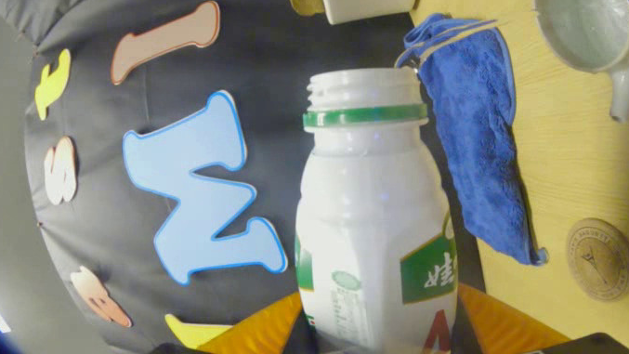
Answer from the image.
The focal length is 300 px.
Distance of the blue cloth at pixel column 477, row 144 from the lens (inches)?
Somewhere near 13.6 inches.
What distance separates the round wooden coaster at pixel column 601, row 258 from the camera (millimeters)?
Somewhere near 175 millimeters.
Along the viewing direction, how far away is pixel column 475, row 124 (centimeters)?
About 34.4 centimeters.
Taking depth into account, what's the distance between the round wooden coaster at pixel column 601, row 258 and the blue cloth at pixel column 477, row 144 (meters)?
approx 0.236 meters
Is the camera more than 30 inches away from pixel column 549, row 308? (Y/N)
N
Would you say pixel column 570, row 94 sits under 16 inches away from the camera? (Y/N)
Y
